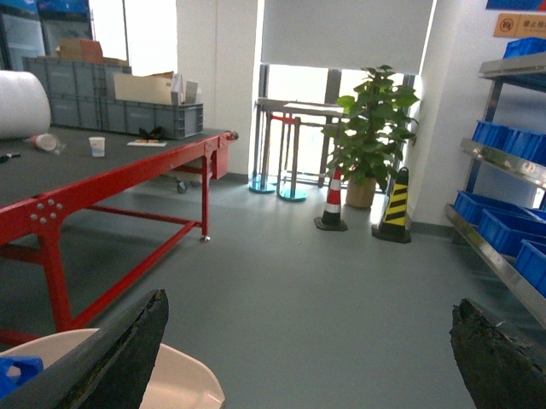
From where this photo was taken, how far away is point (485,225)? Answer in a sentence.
The depth is 7.6 feet.
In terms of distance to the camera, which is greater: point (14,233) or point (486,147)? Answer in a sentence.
My answer is point (486,147).
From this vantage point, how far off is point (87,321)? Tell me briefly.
About 5.2 feet from the camera.
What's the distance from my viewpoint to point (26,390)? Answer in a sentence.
I'd estimate 0.2 feet.
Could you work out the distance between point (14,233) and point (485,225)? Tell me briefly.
8.4 feet
